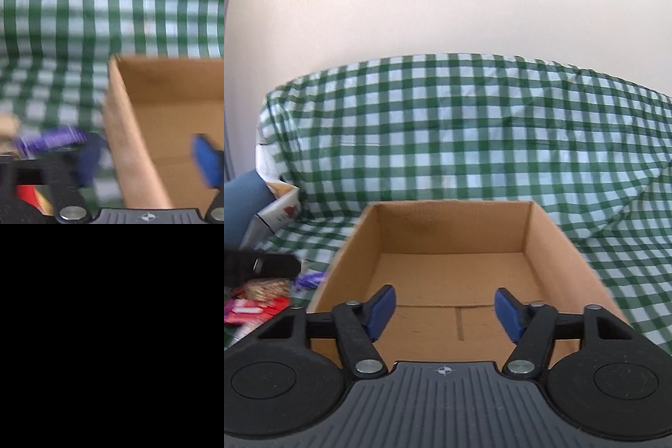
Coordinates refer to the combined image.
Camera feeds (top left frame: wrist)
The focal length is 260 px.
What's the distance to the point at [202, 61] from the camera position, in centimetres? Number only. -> 43.6
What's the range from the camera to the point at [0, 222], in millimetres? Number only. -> 59
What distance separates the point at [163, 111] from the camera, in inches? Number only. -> 18.6
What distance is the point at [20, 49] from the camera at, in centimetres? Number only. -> 56.9
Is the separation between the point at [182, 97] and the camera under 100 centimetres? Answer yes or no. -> Yes
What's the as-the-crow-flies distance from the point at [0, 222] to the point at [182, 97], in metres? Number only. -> 0.461
